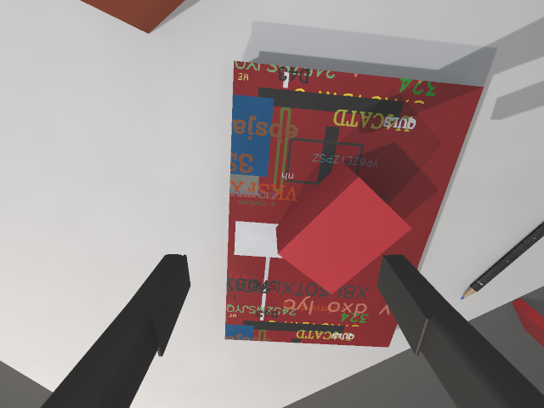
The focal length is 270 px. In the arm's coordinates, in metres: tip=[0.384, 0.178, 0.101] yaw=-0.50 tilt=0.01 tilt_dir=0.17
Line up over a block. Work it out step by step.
Block: pixel (338, 229)
Spot straight below the gripper: (275, 180)
Error right in the image ≈ 0.040 m
Error up in the image ≈ -0.020 m
Image right, in the arm's axes = (cos(yaw), sin(yaw)) = (cos(-0.50), sin(-0.50)) = (0.878, -0.479)
Image up, in the arm's axes = (-sin(yaw), cos(yaw)) = (0.479, 0.878)
Move = error right * image right + error up * image up = 0.040 * (0.878, -0.479) + (-0.020) * (0.479, 0.878) = (0.026, -0.037) m
New position = tip + move = (0.384, 0.178) + (0.026, -0.037) = (0.410, 0.141) m
Distance to move = sqrt(0.026^2 + (-0.037)^2) = 0.045 m
Lined up before the move (within 0.02 m)? 0.045 >= 0.02, so no
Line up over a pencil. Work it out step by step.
Pencil: pixel (506, 260)
Spot straight below the gripper: (275, 180)
Error right in the image ≈ 0.211 m
Error up in the image ≈ -0.078 m
Image right, in the arm's axes = (cos(yaw), sin(yaw)) = (cos(-0.50), sin(-0.50)) = (0.878, -0.479)
Image up, in the arm's axes = (-sin(yaw), cos(yaw)) = (0.479, 0.878)
Move = error right * image right + error up * image up = 0.211 * (0.878, -0.479) + (-0.078) * (0.479, 0.878) = (0.148, -0.170) m
New position = tip + move = (0.384, 0.178) + (0.148, -0.170) = (0.532, 0.008) m
Distance to move = sqrt(0.148^2 + (-0.170)^2) = 0.225 m
Lined up before the move (within 0.02 m)? 0.225 >= 0.02, so no
